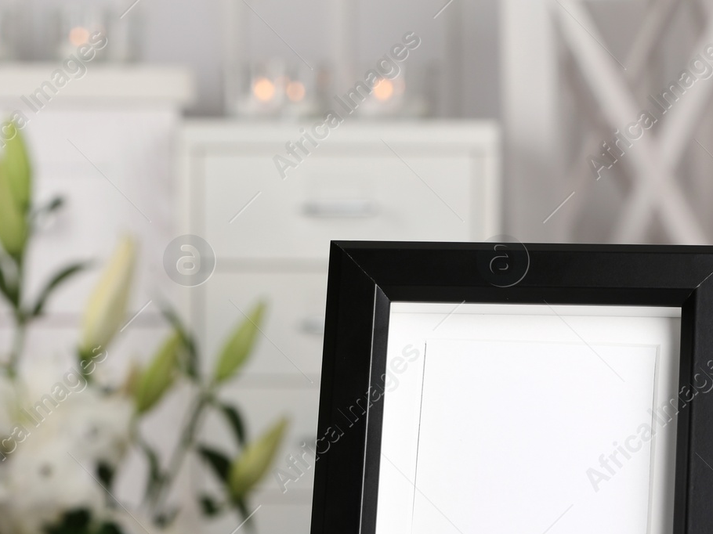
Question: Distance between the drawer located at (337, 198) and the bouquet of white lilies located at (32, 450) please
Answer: 0.86 metres

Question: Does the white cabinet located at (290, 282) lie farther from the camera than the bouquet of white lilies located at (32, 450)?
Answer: yes

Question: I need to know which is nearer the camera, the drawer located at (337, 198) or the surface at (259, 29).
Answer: the drawer located at (337, 198)

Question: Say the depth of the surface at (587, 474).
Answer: 0.94 metres

